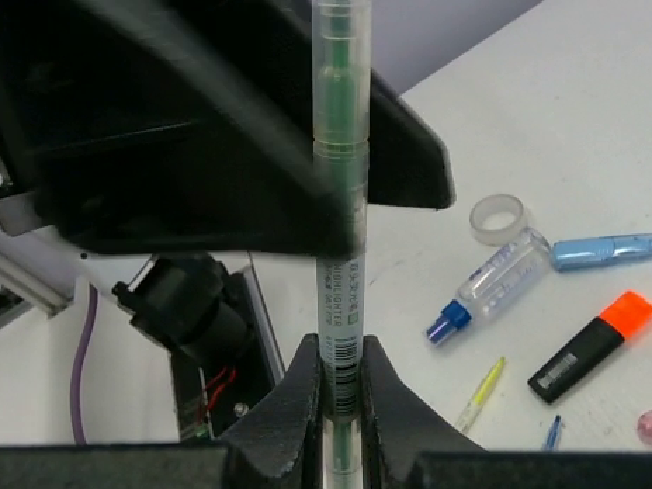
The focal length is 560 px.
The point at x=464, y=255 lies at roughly 51.8 cm from the camera.
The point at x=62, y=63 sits 11.7 cm from the camera.
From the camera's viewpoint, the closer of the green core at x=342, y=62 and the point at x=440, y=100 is the green core at x=342, y=62.
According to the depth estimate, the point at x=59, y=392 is 67.8 cm from the camera.
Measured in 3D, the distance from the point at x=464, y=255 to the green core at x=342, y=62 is 45.1 cm.
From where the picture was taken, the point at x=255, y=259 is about 66.7 cm away.
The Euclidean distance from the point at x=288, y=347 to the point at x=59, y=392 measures 32.3 cm.
